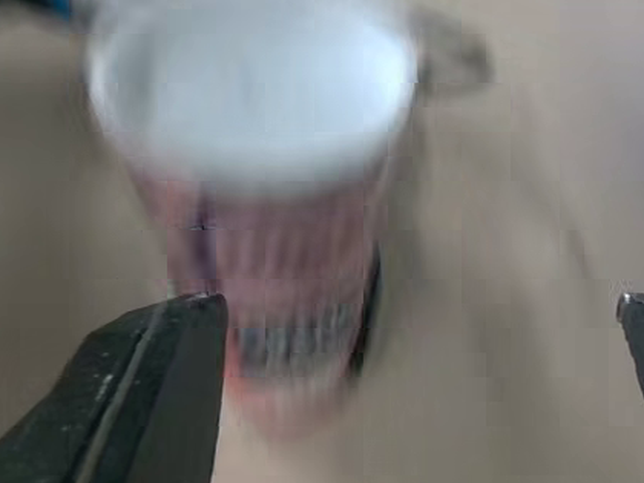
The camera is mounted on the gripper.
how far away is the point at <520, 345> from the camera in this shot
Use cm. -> 23.6 cm.
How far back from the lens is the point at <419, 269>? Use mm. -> Around 256 mm.
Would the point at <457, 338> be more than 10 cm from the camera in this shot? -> Yes
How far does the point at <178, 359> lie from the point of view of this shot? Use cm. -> That's 7.3 cm.
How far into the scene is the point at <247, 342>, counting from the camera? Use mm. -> That's 160 mm.
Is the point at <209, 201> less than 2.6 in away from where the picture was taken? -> No
